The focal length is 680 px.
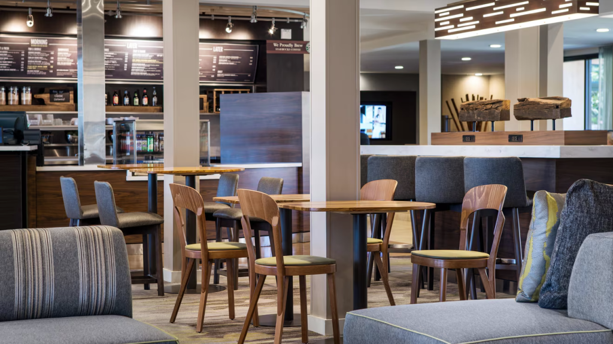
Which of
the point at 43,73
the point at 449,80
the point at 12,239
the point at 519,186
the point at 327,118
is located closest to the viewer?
the point at 12,239

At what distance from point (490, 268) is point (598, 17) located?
25.3 ft

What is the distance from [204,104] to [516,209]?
5.89 meters

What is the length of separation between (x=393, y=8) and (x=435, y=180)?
4.75 meters

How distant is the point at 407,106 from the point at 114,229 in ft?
52.6

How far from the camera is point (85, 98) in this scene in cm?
779

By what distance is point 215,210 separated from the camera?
5477 mm

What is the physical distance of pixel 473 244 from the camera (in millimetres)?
4551

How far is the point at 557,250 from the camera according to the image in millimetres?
2379

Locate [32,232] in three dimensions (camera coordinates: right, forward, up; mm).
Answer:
(-975, 2406, -215)

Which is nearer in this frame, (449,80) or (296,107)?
(296,107)

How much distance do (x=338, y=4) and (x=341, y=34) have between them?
0.55 feet

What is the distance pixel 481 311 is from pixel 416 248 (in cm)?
301

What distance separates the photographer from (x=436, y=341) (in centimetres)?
204

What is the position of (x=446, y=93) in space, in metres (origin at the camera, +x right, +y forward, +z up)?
(3.65, 17.64, 2.06)

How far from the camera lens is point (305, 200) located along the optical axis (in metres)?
4.02

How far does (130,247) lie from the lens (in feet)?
22.9

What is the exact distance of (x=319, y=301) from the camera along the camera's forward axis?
12.7 feet

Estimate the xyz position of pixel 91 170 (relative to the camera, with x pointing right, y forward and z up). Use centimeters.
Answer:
(-214, 673, 1)

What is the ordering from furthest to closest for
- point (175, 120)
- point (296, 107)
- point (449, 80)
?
1. point (449, 80)
2. point (296, 107)
3. point (175, 120)

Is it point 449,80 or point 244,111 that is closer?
point 244,111

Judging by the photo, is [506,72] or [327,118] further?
[506,72]

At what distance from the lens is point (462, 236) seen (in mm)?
4016
